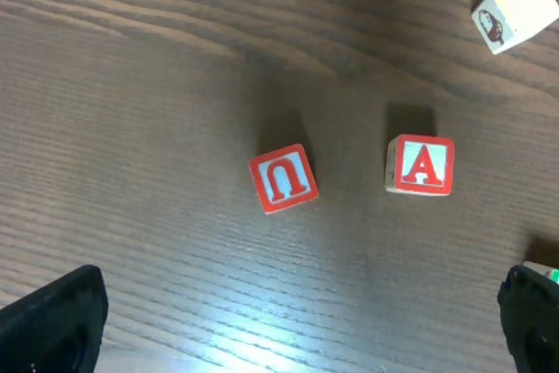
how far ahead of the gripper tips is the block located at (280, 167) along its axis Around 4.7 in forward.
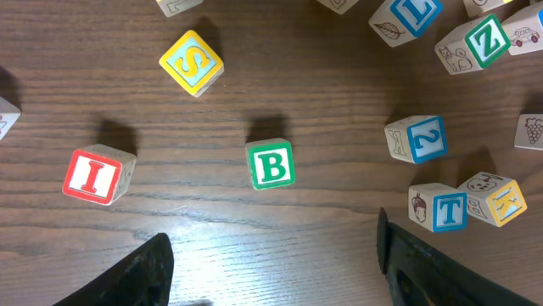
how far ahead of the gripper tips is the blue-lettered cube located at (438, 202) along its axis Around 4.1 in forward.
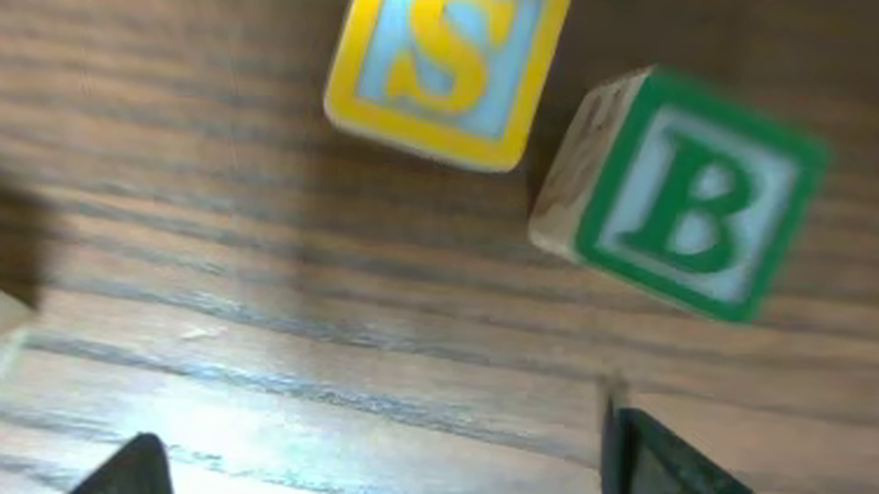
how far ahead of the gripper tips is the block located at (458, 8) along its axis Around 1.6 in forward.
